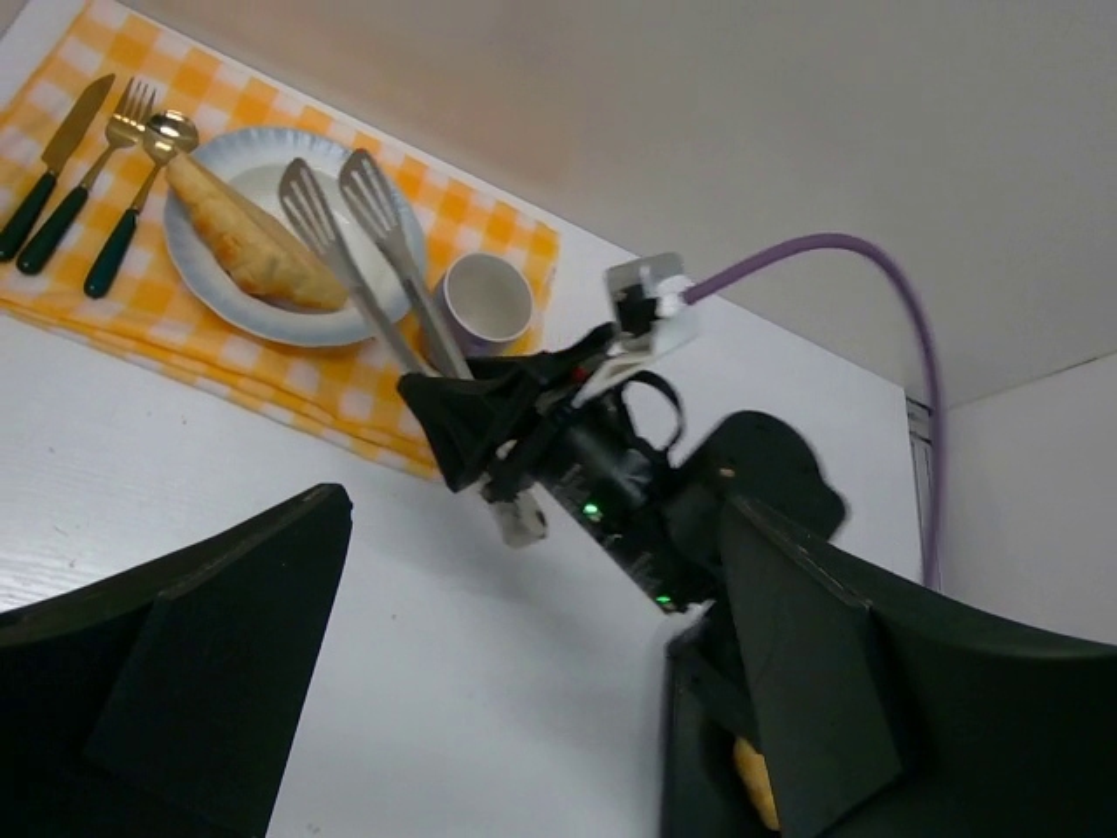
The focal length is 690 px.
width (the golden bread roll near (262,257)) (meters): 0.056
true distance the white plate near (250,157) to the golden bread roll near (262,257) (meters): 0.125
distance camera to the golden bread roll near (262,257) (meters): 0.508
